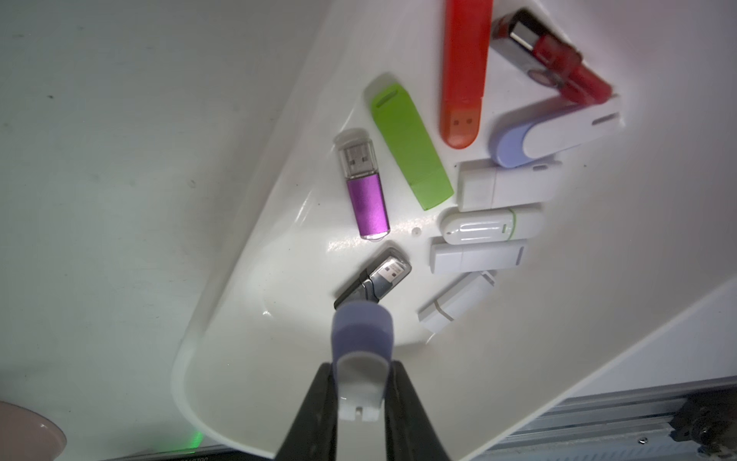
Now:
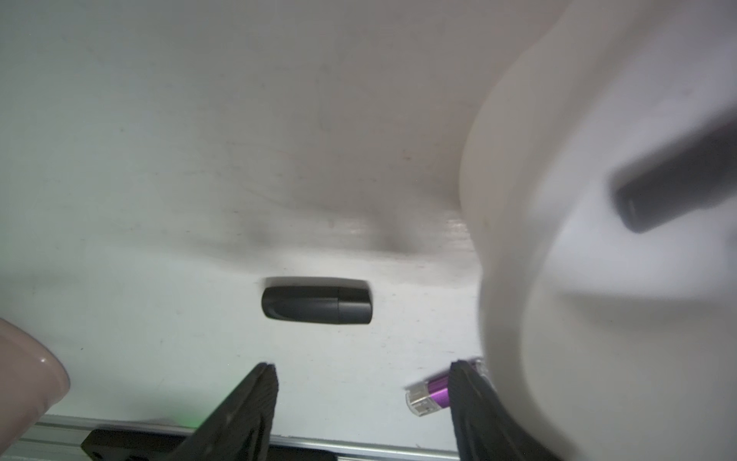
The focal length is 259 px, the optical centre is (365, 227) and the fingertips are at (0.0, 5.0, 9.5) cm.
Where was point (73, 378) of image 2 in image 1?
[67, 434]
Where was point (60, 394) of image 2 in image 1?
[60, 449]
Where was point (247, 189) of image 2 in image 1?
[154, 292]
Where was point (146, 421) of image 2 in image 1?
[134, 454]
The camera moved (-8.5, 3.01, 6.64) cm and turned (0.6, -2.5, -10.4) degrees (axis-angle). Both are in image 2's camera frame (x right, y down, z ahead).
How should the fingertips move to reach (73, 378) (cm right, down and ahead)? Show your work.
In image 1: (67, 434)
Lens distortion: small, but non-square pixels can throw off triangulation
Estimated depth ≈ 17.3 cm
Right of the camera ≈ -19.7 cm
Down from the camera ≈ 9.5 cm
Offset = (right, down, depth) − fingertips = (-19.7, 9.5, 17.3) − (0.0, 5.0, 9.5) = (-19.7, 4.5, 7.8) cm
Between the fingers? no
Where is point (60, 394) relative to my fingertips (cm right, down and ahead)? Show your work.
In image 1: (60, 449)
Lens distortion: small
Without the rotation = (60, 449) rotated by (-0.6, 2.5, 10.4) degrees = (51, 387)
Parallax in x = 51 − 60 = -9 px, too small to triangulate
Estimated depth ≈ 17.2 cm
Right of the camera ≈ -20.4 cm
Down from the camera ≈ 10.4 cm
Offset = (right, down, depth) − fingertips = (-20.4, 10.4, 17.2) − (0.0, 5.0, 9.5) = (-20.4, 5.4, 7.7) cm
Between the fingers? no
